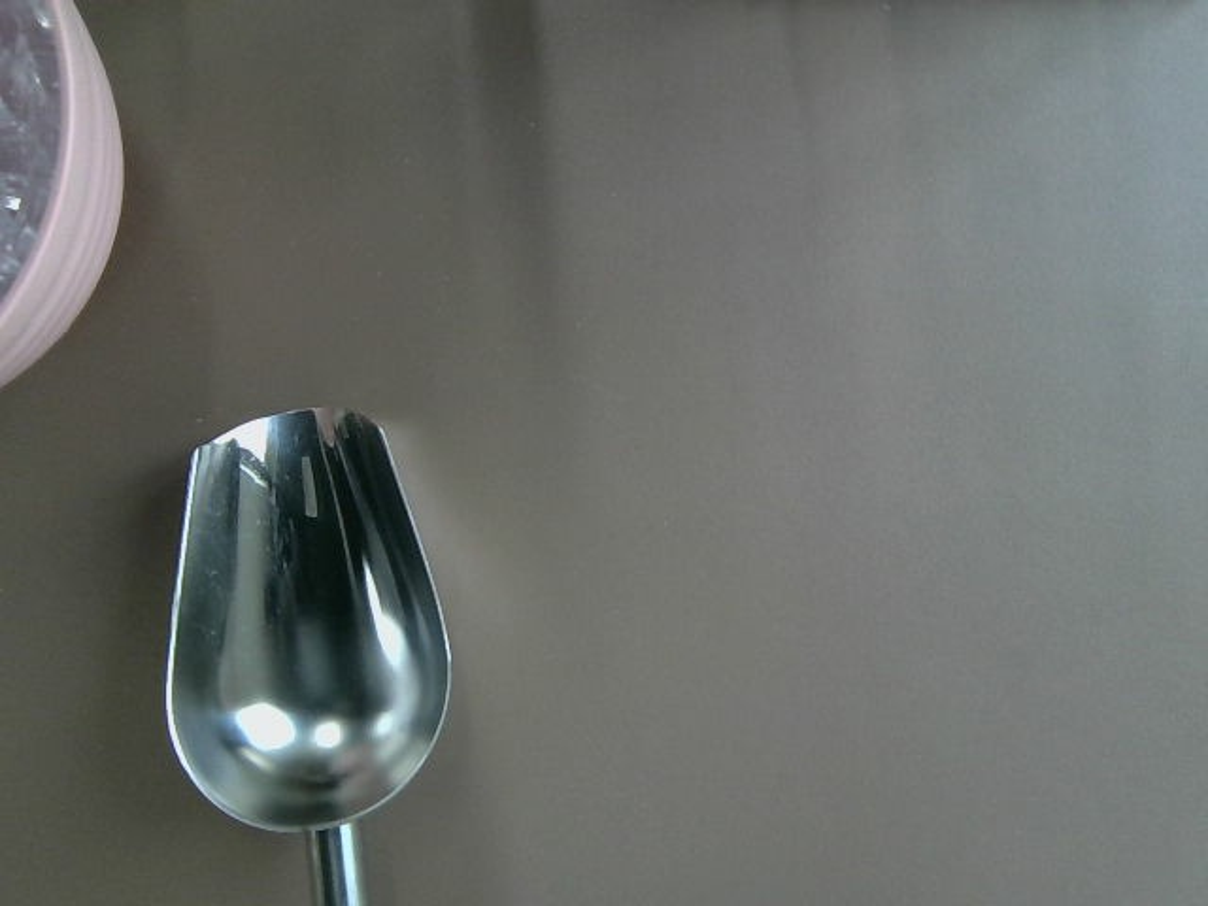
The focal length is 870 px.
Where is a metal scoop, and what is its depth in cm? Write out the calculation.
Location: (312, 625)
Endpoints: (296, 831), (329, 409)
Size in pixels = √((329 - 296)² + (831 - 409)²) = 423 px
Actual size ≈ 14.7 cm
Depth = focal length · actual size / size in pixels = 870 · 14.7 / 423 = 30.2 cm
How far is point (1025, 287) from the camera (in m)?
0.344
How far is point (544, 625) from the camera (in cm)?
33.7
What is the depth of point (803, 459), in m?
0.341
